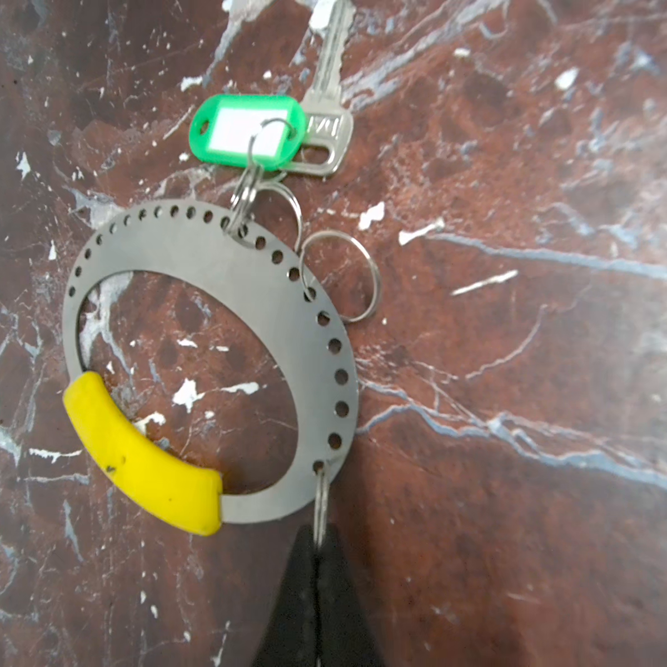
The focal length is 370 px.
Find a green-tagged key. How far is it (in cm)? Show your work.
Pixel: (231, 117)
Opposite edges: (244, 167), (251, 95)
Span in the image = √((251 − 244)² + (167 − 95)²) = 72 px
Real span ≈ 2.2 cm
Distance from the camera = focal length × real span / span in the image = 370 × 2.2 / 72 = 11.3 cm
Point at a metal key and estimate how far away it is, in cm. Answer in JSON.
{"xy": [328, 135], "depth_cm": 11.4}
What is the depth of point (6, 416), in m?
0.165
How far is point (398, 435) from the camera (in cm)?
10.0
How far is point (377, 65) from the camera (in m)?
0.112
